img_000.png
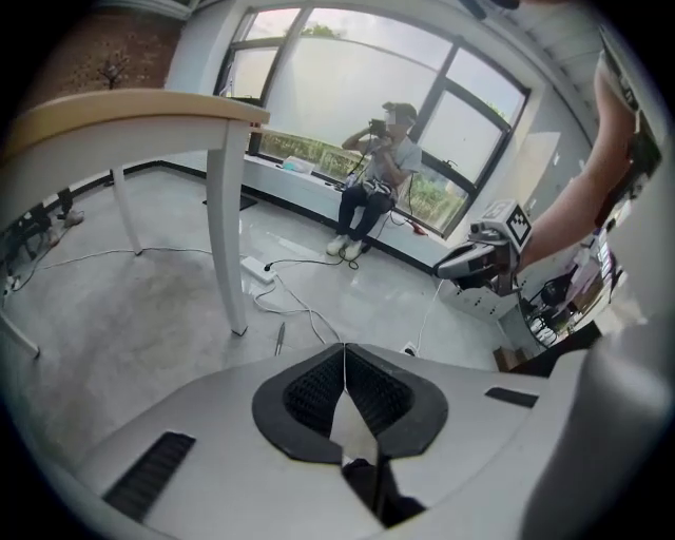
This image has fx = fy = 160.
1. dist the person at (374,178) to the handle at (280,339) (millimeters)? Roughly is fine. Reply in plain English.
As the crow flies, the person at (374,178) to the handle at (280,339) is 1197 millimeters.
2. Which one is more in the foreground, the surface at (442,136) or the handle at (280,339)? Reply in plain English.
The nearer to the camera, of the surface at (442,136) and the handle at (280,339), is the handle at (280,339).
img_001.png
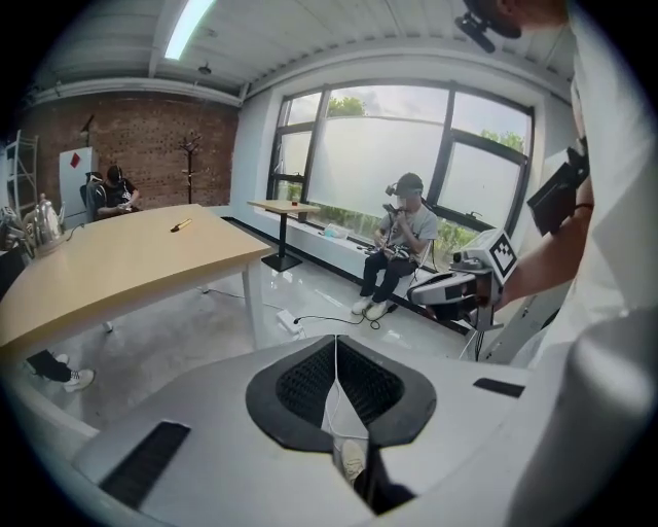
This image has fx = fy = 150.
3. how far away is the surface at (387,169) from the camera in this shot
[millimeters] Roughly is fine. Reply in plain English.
In camera coordinates, the surface at (387,169) has a depth of 1460 millimeters.
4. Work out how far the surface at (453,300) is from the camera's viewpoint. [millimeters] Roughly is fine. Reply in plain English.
The surface at (453,300) lies at roughly 191 millimeters from the camera.
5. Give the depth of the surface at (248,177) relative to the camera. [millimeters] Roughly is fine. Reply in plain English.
In this image, the depth of the surface at (248,177) is roughly 2289 millimeters.
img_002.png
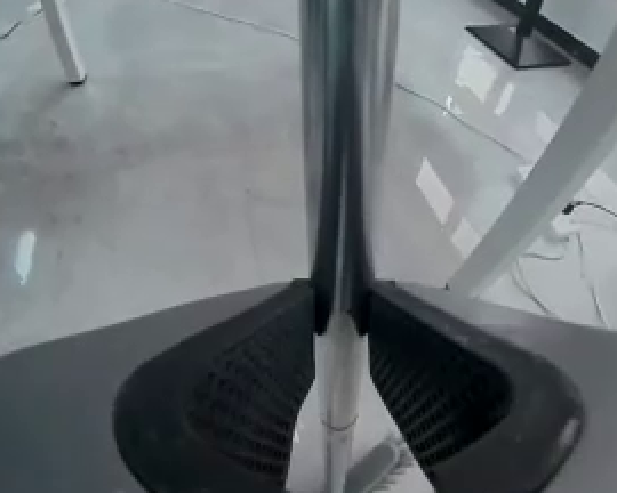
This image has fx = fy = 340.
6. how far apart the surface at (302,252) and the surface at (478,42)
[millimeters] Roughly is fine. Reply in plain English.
The direct distance between the surface at (302,252) and the surface at (478,42) works out to 1251 millimeters.
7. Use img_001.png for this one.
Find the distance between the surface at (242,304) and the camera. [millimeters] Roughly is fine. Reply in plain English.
The picture puts the surface at (242,304) at a depth of 1144 millimeters.
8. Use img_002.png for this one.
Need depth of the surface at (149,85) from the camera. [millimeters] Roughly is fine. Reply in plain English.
Seen from the camera, the surface at (149,85) lies at a depth of 910 millimeters.
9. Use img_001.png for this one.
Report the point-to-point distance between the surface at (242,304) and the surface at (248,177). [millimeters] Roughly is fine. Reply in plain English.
In the real scene, the surface at (242,304) and the surface at (248,177) are separated by 2258 millimeters, point to point.
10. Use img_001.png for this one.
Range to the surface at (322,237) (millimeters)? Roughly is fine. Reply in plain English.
The estimated depth of the surface at (322,237) from the camera is 1813 millimeters.
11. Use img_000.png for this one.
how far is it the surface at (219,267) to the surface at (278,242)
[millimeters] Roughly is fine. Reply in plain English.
A straight line from the surface at (219,267) to the surface at (278,242) would be 793 millimeters long.
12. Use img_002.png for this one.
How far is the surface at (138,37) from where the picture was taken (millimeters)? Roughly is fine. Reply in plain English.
From where the picture was taken, the surface at (138,37) is about 1044 millimeters away.
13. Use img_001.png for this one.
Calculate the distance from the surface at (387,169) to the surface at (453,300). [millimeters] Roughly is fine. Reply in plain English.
Straight-line distance, the surface at (387,169) to the surface at (453,300): 1708 millimeters.
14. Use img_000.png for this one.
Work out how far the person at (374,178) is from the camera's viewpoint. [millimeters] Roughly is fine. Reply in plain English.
Seen from the camera, the person at (374,178) lies at a depth of 1079 millimeters.
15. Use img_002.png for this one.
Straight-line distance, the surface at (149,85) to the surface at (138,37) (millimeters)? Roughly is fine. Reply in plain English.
The direct distance between the surface at (149,85) and the surface at (138,37) works out to 343 millimeters.
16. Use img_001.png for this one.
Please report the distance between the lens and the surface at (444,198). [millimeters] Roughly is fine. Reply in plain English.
The distance between the camera and the surface at (444,198) comes out to 1238 millimeters.
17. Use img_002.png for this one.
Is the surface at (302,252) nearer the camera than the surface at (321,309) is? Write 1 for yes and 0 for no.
0
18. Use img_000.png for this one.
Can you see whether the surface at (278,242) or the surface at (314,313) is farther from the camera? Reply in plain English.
As for the surface at (278,242) and the surface at (314,313), the farther away is the surface at (278,242).
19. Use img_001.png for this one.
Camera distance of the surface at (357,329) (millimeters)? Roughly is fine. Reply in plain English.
Along the camera's viewing axis, the surface at (357,329) is 1117 millimeters out.
